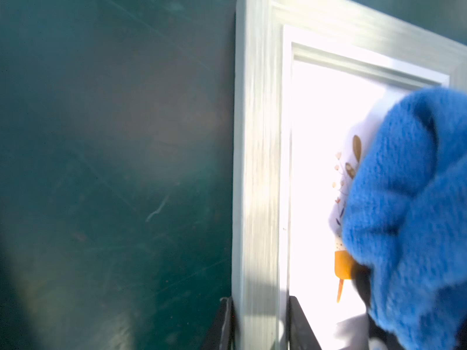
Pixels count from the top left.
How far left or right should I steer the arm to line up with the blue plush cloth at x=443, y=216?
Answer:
right 6.6 cm
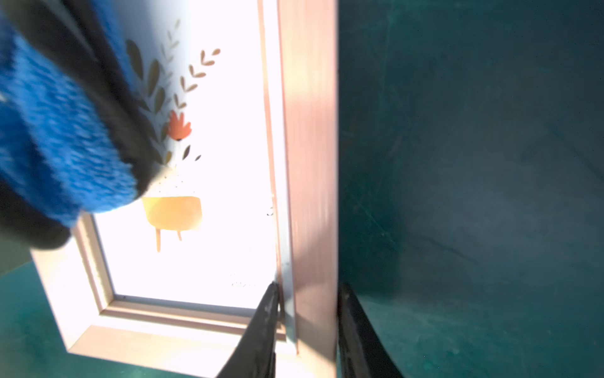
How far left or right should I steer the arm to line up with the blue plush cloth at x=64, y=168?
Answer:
left 8.2 cm
